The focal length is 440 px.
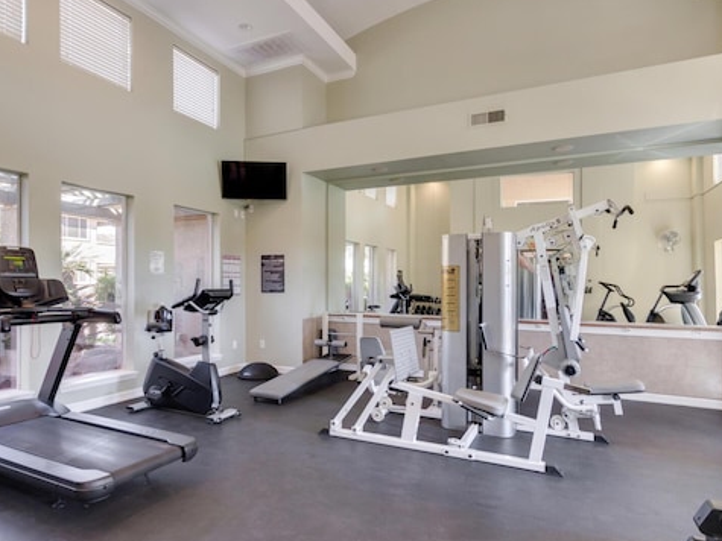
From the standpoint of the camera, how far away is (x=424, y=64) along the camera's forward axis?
704cm

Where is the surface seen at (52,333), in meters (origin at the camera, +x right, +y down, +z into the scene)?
(-3.23, 0.66, 4.39)

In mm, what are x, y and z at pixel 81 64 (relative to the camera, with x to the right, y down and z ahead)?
(-3154, -2317, 4734)

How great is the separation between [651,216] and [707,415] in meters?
6.73

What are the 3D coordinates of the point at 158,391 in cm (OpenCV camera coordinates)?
(-222, 132, 468)

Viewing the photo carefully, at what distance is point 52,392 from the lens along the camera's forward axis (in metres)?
3.77

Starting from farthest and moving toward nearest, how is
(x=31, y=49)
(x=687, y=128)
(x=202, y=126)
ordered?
(x=202, y=126)
(x=687, y=128)
(x=31, y=49)

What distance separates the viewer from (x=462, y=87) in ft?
22.3

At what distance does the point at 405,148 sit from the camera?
613 cm

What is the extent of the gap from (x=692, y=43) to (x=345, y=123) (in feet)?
14.5

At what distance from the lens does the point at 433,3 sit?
7029mm

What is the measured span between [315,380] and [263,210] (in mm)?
2883

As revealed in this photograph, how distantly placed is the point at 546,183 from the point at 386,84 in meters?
5.30

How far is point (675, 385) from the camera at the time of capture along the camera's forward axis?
5.49 metres

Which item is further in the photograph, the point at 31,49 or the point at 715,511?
the point at 31,49

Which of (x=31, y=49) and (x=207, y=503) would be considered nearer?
(x=207, y=503)

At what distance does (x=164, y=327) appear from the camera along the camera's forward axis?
492 centimetres

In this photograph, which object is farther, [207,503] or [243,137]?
[243,137]

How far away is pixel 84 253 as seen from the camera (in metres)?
4.83

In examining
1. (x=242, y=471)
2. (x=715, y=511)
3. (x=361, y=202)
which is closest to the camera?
(x=715, y=511)

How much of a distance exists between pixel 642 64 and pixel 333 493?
20.9 feet

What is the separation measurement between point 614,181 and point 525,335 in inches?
235

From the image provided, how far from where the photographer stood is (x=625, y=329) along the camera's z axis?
5.69 m
